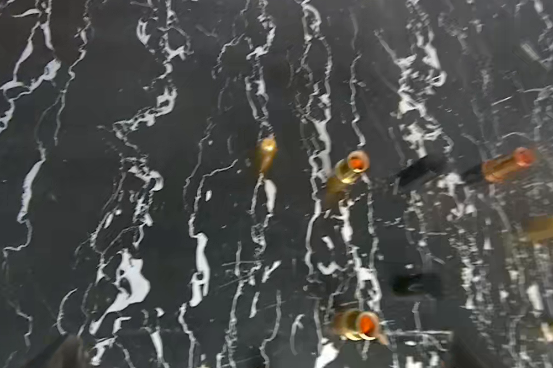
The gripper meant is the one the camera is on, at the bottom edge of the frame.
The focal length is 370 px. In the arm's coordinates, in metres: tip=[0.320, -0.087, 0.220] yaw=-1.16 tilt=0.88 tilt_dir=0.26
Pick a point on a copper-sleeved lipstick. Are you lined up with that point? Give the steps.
Copper-sleeved lipstick: at (504, 164)
Where the gripper would land if it went straight down: (222, 327)
Offset right in the picture ≈ 0.228 m
Offset up in the picture ≈ 0.117 m
Picture right, in the arm's axes = (cos(yaw), sin(yaw)) = (cos(-1.16), sin(-1.16)) = (0.399, -0.917)
Picture up, in the arm's axes = (-sin(yaw), cos(yaw)) = (0.917, 0.399)
Move = offset right * picture right + offset up * picture up = 0.228 * (0.399, -0.917) + 0.117 * (0.917, 0.399) = (0.198, -0.162) m
Target = tip + move = (0.320, -0.087) + (0.198, -0.162) = (0.518, -0.249) m
Length of the move = sqrt(0.198^2 + (-0.162)^2) = 0.256 m
Lined up (within 0.02 m)? 0.256 >= 0.02, so no
